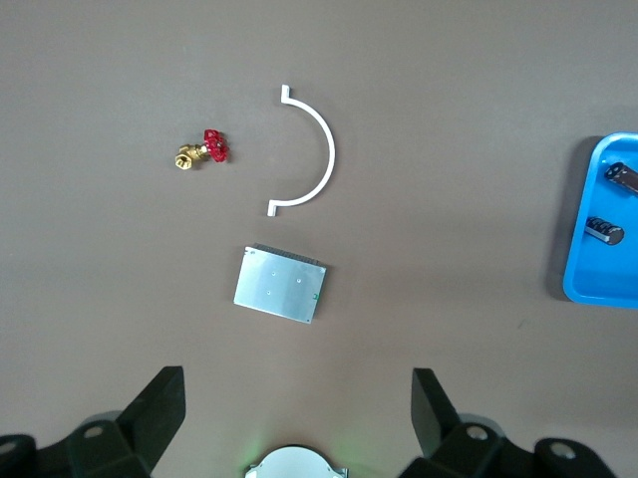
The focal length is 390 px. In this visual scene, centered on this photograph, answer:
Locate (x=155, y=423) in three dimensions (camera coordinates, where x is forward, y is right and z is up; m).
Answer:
(0.125, -0.054, -0.059)

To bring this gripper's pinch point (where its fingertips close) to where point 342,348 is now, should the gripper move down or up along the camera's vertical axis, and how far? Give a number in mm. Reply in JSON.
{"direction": "down", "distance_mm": 120}

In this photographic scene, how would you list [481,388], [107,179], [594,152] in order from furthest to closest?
1. [481,388]
2. [107,179]
3. [594,152]

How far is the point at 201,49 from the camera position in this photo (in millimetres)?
582

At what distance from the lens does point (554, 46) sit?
0.56 meters

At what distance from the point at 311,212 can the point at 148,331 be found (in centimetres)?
36.0

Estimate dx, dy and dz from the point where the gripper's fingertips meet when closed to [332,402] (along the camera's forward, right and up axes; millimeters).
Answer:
(530, 29, -226)

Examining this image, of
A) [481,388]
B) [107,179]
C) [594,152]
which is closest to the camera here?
[594,152]

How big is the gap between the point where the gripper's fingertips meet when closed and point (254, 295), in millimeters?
465

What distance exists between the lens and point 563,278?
603mm

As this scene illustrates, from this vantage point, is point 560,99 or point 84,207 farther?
point 84,207

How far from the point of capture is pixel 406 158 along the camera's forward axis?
602mm

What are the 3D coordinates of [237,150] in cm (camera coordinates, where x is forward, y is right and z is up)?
(61.1, -13.4, 14.6)

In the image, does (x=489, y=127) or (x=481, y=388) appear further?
(x=481, y=388)

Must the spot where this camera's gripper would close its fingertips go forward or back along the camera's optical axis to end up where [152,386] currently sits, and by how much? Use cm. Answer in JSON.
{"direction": "back", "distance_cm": 3.3}

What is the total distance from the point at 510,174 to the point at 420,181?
142mm

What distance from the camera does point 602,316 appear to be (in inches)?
25.29

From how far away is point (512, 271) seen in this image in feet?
2.08

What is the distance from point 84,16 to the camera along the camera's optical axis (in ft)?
1.90

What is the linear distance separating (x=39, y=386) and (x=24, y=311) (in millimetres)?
149

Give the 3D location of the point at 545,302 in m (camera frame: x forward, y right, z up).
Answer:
(0.642, 0.374, -0.099)

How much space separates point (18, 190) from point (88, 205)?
0.12 metres

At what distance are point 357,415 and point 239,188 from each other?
1.485 feet

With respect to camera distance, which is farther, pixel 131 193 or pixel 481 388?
pixel 481 388

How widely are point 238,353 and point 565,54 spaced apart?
2.305 feet

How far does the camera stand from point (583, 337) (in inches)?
25.61

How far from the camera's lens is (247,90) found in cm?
59.1
